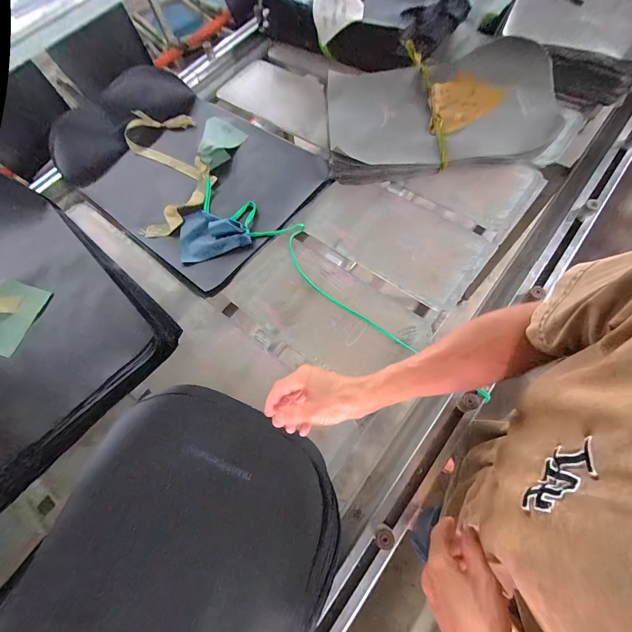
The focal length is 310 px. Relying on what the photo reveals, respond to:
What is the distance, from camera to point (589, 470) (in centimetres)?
21.7

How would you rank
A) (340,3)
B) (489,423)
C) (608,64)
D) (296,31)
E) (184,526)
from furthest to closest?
(296,31), (340,3), (608,64), (489,423), (184,526)

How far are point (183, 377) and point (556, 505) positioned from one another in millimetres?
539

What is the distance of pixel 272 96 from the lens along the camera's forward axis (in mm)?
903

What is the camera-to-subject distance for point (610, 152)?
0.597 m

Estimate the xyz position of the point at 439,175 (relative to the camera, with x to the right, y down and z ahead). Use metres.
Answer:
(0.264, -0.300, 0.655)

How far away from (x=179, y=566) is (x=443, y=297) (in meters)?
0.565

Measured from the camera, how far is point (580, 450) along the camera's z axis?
0.232 m

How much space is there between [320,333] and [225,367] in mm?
189

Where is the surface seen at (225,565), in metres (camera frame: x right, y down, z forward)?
(-0.110, 0.305, 0.375)

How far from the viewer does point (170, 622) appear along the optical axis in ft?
1.167

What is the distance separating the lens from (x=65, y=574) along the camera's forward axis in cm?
36.8

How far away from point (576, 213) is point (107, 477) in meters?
0.870

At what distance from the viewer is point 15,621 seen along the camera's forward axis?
0.353m

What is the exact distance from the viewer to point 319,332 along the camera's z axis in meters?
0.576

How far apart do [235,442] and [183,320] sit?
11.06 inches

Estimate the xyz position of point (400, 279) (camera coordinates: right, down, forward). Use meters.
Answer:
(0.164, -0.071, 0.596)

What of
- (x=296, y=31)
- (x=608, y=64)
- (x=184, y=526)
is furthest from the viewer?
(x=296, y=31)

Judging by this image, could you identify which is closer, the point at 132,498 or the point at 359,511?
the point at 132,498

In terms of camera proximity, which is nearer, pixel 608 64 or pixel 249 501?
pixel 249 501

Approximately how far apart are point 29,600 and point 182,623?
18.2cm

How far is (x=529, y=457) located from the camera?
301mm

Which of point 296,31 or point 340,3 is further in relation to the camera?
point 296,31
